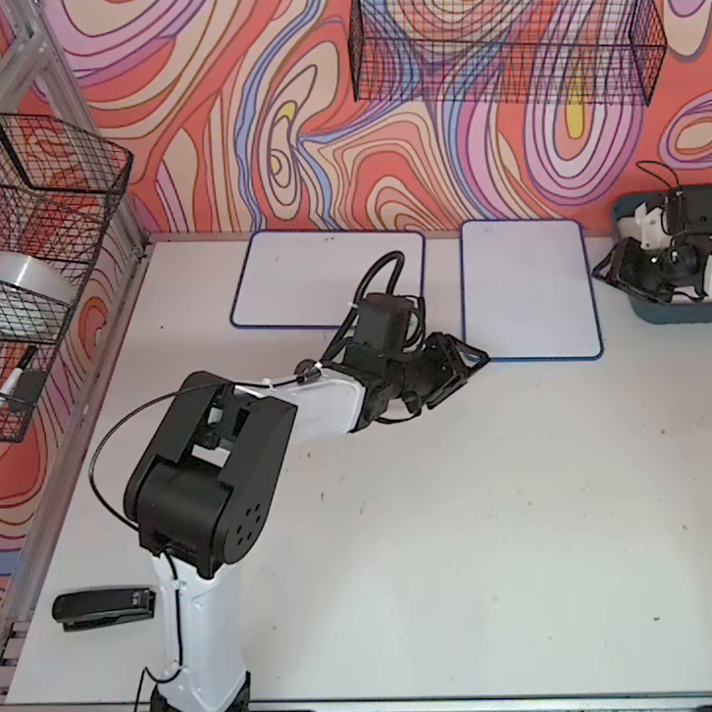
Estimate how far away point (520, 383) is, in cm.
104.7
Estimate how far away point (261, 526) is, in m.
0.564
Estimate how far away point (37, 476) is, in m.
0.983
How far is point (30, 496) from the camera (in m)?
0.967
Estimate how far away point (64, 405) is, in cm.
104.7
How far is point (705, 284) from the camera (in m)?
0.822
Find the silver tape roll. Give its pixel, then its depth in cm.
(3, 296), 70.9 cm
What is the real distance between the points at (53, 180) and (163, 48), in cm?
24.0
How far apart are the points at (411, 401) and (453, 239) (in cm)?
39.3
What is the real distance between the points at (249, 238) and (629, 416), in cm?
68.6
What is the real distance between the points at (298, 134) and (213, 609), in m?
0.752
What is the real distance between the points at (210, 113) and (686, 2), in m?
0.699
